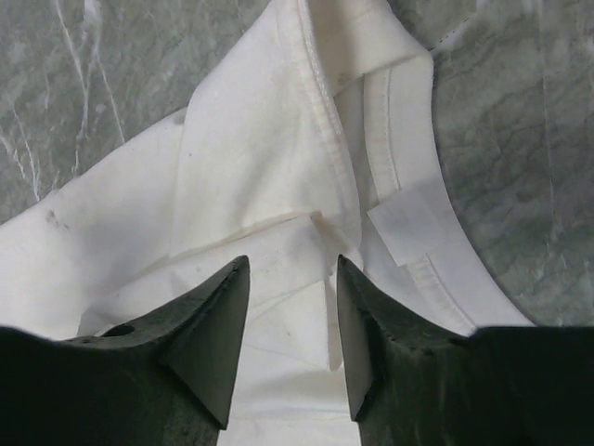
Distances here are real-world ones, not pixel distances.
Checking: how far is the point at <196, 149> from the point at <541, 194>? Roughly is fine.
~0.15 m
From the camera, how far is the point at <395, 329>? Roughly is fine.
It's roughly 0.08 m from the lens.
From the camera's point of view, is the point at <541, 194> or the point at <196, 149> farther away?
Farther: the point at <196, 149>
